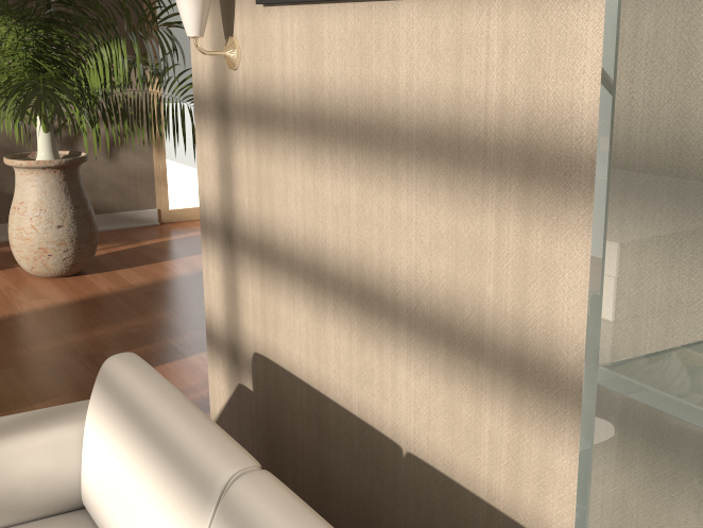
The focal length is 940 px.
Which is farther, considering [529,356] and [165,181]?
[165,181]

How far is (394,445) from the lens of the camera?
1.92m

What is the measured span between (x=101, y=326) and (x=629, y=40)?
4.65 m

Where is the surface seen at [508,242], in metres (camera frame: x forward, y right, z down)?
(1.51, 0.25, -0.03)

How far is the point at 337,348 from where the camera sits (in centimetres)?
208

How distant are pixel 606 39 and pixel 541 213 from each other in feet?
3.33

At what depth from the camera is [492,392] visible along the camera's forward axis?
5.25 feet

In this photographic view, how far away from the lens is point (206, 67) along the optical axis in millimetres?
2526

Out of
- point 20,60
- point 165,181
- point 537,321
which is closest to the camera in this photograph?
point 537,321

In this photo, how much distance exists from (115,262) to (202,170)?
146 inches

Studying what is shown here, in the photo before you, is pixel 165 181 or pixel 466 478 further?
pixel 165 181

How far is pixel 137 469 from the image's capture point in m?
1.85

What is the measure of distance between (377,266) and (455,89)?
1.44 ft

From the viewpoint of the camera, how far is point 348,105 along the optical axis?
190 centimetres

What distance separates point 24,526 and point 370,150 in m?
1.14

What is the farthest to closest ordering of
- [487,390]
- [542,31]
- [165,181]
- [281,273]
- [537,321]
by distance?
[165,181] > [281,273] > [487,390] > [537,321] > [542,31]

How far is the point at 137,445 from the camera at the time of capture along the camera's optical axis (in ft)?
6.17

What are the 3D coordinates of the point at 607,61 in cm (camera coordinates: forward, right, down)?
(44, 12, -9)

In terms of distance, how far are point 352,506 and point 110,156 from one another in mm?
5505

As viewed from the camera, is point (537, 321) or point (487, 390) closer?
point (537, 321)

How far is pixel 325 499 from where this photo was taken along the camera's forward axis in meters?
2.24

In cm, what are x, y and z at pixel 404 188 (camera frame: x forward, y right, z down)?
(176, 10, -14)

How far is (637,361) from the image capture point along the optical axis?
0.47 m
